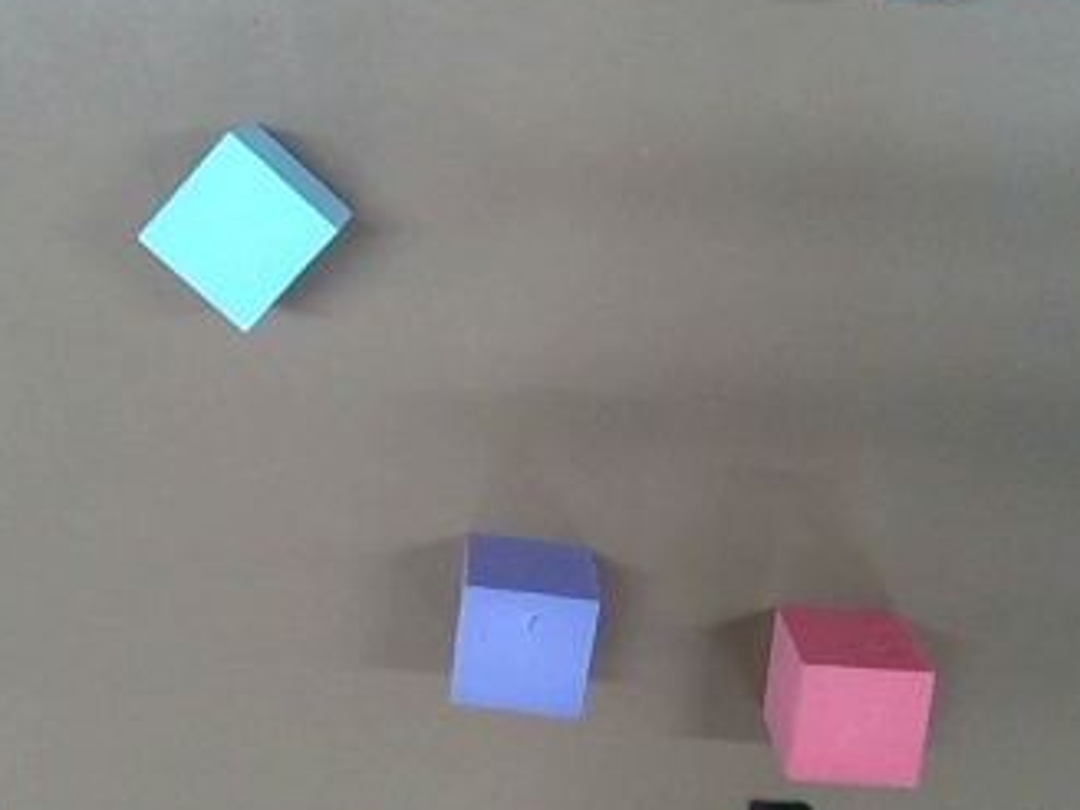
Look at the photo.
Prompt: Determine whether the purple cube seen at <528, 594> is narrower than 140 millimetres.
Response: yes

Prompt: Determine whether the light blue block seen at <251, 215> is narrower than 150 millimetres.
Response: yes

